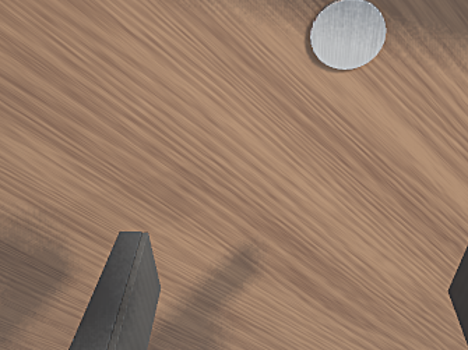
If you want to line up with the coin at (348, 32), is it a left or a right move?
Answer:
Right.
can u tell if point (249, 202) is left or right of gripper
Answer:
Left.
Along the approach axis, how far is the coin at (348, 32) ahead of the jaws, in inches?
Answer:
2.4 in.
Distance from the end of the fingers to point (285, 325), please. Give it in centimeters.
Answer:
14.7 cm.
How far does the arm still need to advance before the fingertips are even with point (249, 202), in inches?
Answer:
2.5 in.
